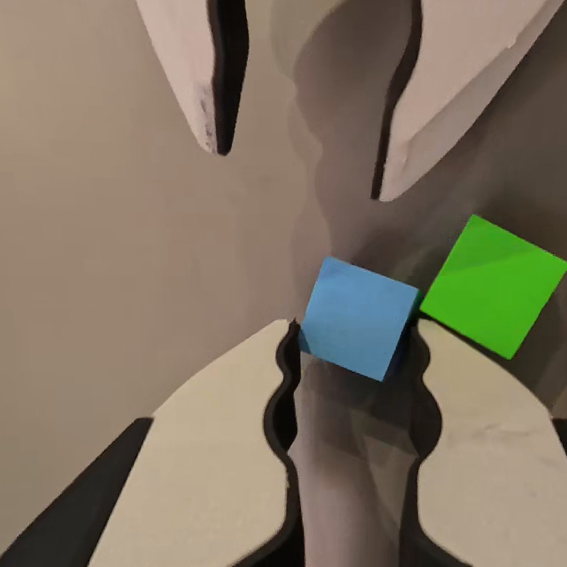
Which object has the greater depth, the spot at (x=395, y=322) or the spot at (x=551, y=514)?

spot at (x=395, y=322)

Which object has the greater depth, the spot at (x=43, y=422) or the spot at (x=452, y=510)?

spot at (x=43, y=422)

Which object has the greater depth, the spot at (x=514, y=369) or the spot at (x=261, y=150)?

spot at (x=261, y=150)

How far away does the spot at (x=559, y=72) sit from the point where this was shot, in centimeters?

13.3

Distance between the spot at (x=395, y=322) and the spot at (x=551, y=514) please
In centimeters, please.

6.2

